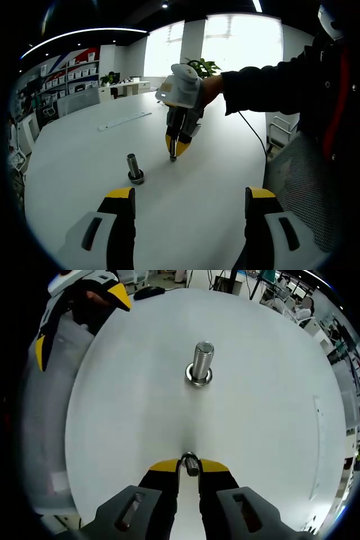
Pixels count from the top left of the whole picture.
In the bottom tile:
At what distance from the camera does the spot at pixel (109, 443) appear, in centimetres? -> 14.0 cm
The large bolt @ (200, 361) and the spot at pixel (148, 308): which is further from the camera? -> The spot at pixel (148, 308)
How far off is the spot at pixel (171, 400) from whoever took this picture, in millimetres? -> 157 mm
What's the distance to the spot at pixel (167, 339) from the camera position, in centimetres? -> 18.9 cm
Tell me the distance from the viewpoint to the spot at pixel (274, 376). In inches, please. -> 6.9 in
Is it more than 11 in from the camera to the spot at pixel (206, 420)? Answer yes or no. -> No
